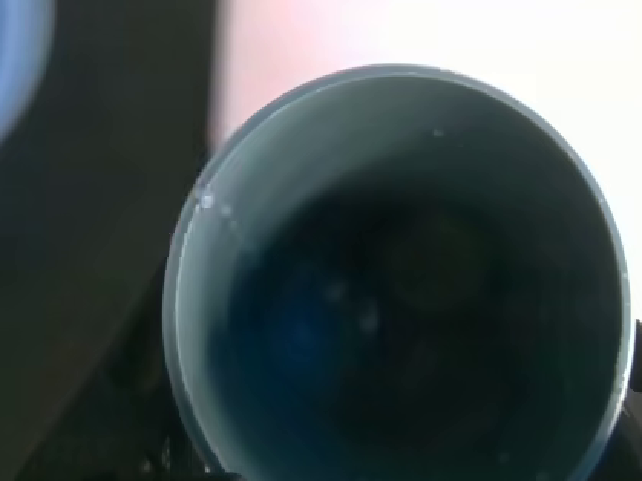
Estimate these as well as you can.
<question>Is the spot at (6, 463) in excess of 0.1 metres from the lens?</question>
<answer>Yes.</answer>
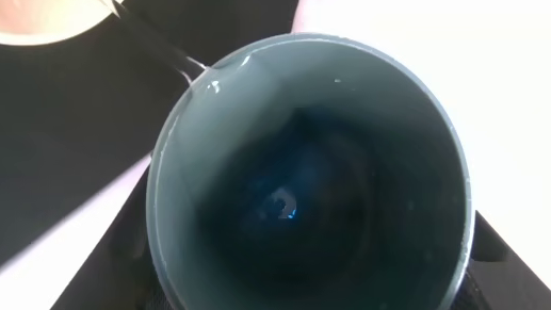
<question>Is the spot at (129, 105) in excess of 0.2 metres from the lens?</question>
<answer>Yes.</answer>
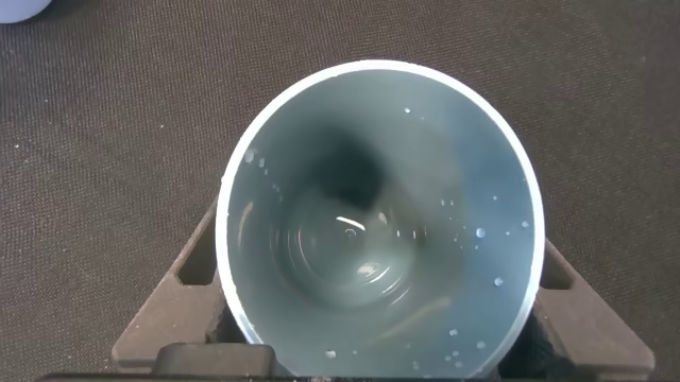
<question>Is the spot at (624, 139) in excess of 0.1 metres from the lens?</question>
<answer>Yes.</answer>
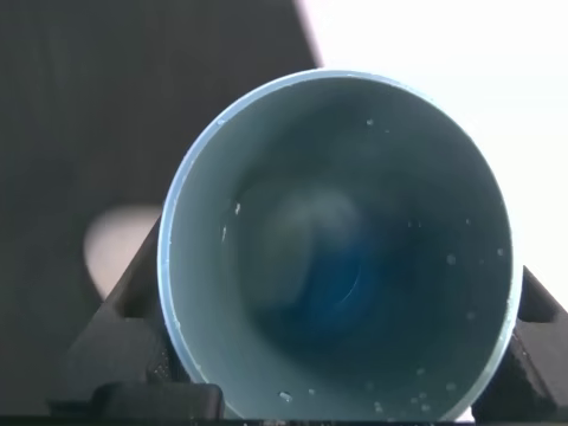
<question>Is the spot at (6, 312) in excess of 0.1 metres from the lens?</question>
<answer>Yes.</answer>
